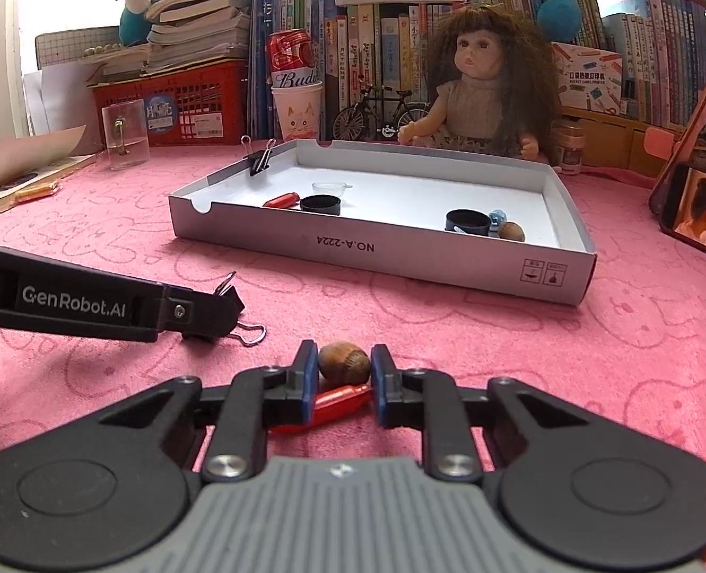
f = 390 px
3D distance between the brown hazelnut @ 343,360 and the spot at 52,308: 3.9 in
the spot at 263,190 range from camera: 15.1 in
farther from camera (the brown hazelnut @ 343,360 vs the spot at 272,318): the spot at 272,318
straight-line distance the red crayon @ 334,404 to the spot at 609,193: 18.2 in
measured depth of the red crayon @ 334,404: 5.6 in
